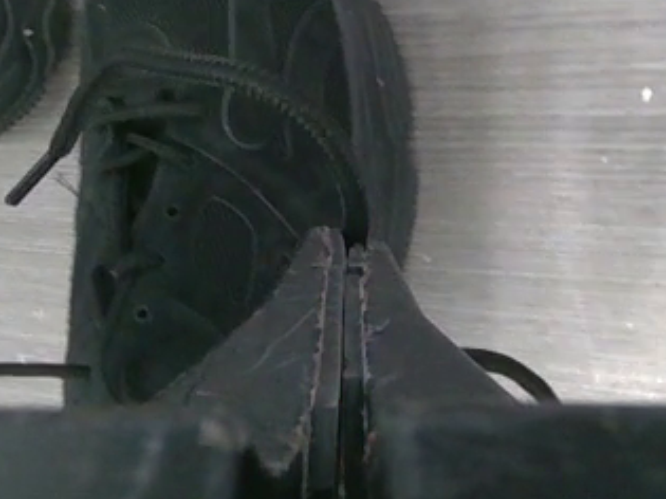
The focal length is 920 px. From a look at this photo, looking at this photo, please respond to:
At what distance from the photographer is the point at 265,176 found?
26.9cm

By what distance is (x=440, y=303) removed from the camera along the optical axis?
1.044 feet

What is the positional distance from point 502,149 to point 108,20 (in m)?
0.133

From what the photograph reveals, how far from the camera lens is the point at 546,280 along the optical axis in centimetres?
30.1

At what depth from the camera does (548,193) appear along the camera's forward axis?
29.6cm

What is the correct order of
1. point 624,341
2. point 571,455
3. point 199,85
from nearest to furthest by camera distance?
point 571,455 < point 199,85 < point 624,341

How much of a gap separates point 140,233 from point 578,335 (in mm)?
143

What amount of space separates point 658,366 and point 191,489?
0.911 feet

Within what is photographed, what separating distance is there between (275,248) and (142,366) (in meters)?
0.050

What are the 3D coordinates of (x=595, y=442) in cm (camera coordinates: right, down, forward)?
(1.0, 0.7, 3.4)

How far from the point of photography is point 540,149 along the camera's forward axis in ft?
0.969

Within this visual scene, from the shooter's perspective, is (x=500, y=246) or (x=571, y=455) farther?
(x=500, y=246)

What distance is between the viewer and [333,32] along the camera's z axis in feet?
0.933

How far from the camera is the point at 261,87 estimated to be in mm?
264

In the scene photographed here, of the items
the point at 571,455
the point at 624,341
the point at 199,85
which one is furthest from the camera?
the point at 624,341

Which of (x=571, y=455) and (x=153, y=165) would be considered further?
(x=153, y=165)

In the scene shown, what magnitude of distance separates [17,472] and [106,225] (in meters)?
0.244

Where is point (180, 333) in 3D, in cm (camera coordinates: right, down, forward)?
(-4.1, 2.2, 25.3)

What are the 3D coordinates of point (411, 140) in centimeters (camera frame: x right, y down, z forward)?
(2.7, -3.8, 31.3)

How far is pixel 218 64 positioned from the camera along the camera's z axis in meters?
0.265

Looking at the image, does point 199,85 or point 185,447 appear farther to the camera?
point 199,85

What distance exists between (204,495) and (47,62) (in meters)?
0.347

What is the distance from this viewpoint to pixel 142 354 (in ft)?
0.819
